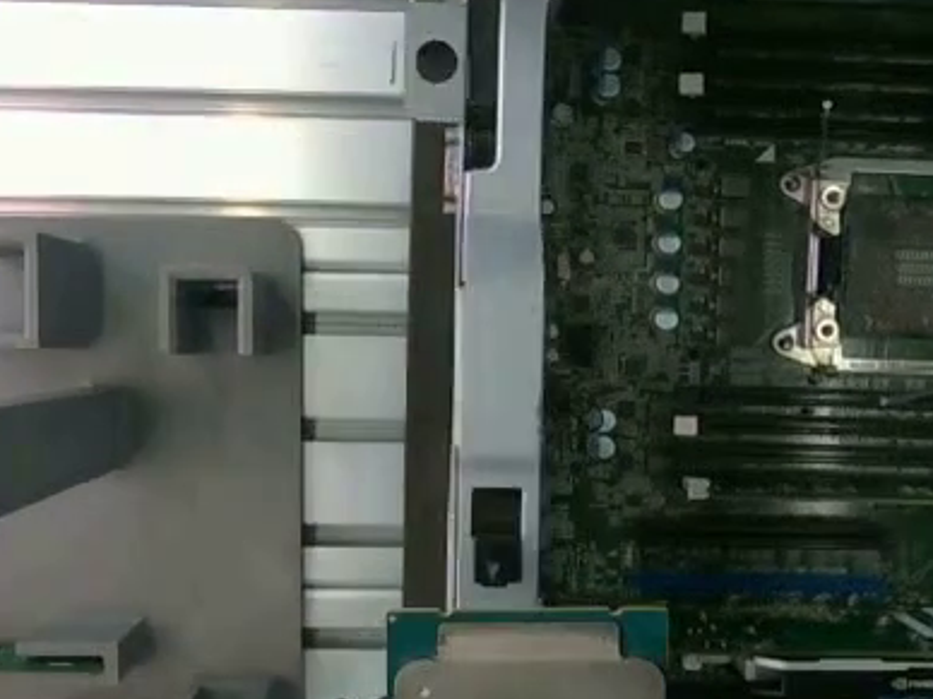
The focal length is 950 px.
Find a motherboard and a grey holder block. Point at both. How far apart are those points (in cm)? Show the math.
Motherboard: pixel (893, 385), depth ≈ 34.0 cm
Grey holder block: pixel (54, 277), depth ≈ 31.5 cm
Difference across the image ≈ 29.2 cm
Depth difference = 34.0 - 31.5 = 2.5 cm
Total distance = sqrt(difference across the image^2 + depth difference^2) = sqrt(29.2^2 + 2.5^2) = 29.3 cm
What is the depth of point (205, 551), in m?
0.35
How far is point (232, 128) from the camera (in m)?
0.35
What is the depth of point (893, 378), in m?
0.34
